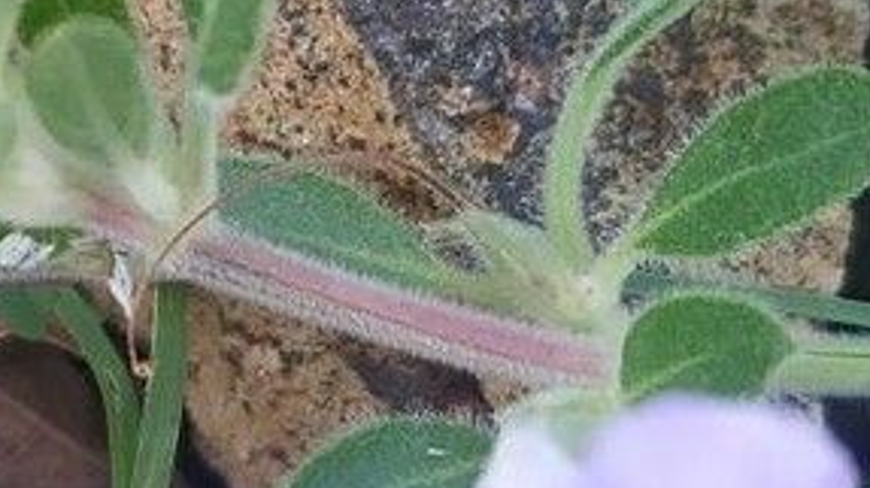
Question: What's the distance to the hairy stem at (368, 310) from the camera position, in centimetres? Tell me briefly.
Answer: It's 21.7 cm away.

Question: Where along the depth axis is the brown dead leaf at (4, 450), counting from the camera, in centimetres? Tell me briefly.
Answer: Around 26.5 cm.

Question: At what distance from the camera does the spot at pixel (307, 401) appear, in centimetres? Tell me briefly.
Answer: I'd say 25.6 cm.

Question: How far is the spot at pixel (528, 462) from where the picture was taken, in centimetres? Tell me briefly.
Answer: It's roughly 18.9 cm from the lens.

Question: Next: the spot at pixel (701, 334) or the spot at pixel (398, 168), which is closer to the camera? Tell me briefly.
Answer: The spot at pixel (701, 334) sits closer.

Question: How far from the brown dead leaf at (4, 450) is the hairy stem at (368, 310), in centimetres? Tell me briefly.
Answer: ~5.4 cm

